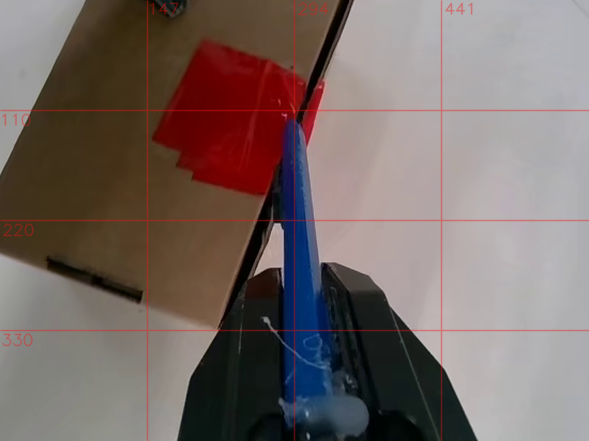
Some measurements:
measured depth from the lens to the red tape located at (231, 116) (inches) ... 5.3
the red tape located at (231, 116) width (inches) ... 1.5
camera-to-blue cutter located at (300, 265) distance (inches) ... 3.2
